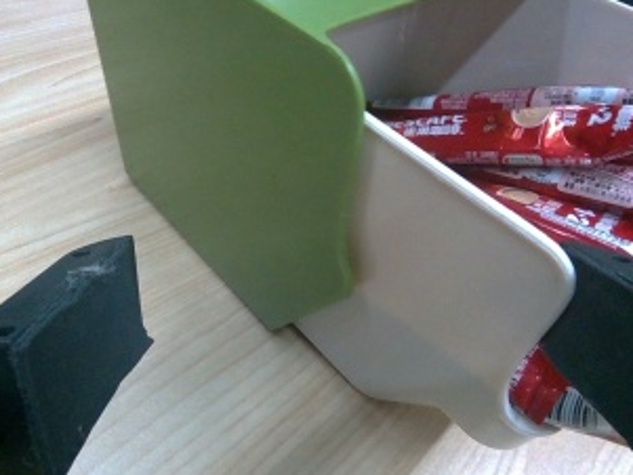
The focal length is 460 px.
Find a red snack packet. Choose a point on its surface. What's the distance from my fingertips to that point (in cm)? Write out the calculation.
Where the fingertips would meet: pixel (337, 276), depth ≈ 11.4 cm
Red snack packet: pixel (566, 135), depth ≈ 15.0 cm
Forward = object depth − fingertip depth = 15.0 − 11.4 = 3.6 cm
Right of the fingertips ≈ 7.9 cm
Down from the fingertips ≈ -4.4 cm
Distance = √(forward² + right² + down²) = √(3.6² + 7.9² + (-4.4)²) = 9.7 cm
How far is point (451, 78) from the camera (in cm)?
21.4
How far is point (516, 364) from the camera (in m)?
0.096
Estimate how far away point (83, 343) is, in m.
0.071
